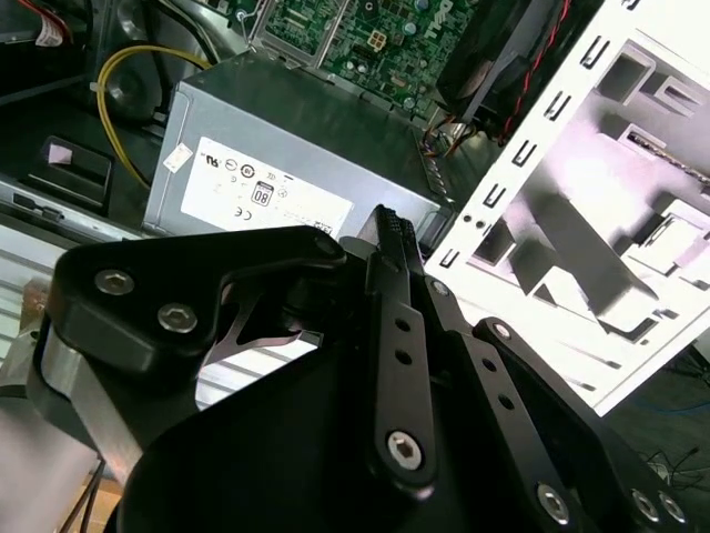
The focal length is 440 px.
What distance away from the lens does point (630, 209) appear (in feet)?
1.24

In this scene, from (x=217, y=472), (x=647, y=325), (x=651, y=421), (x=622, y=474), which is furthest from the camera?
(x=651, y=421)

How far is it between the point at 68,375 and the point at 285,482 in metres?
0.04

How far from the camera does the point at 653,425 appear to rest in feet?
5.86

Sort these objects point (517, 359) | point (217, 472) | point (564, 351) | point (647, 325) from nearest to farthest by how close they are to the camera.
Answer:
point (217, 472)
point (517, 359)
point (647, 325)
point (564, 351)

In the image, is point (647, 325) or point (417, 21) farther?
point (647, 325)

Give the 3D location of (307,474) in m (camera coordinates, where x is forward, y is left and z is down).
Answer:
(0.063, 0.007, 0.030)

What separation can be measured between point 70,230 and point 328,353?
0.19 metres

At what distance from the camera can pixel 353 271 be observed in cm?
12.1

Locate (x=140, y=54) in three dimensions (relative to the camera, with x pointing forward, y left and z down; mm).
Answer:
(324, 159, -156)

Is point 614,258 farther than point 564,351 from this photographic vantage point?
No

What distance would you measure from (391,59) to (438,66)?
0.04 metres

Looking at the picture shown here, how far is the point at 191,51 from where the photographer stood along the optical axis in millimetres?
321

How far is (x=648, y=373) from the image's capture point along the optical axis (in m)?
0.49

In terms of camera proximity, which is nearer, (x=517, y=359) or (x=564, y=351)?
(x=517, y=359)

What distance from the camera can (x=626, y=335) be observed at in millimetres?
409

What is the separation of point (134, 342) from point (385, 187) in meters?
0.16

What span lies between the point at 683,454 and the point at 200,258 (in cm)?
245.3

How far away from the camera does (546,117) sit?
0.18 m

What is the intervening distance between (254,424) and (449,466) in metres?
0.03

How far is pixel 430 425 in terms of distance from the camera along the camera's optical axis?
70 mm

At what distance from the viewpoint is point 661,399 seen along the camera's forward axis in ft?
5.58

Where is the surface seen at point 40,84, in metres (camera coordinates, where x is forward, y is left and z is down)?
(0.282, 0.204, -0.117)
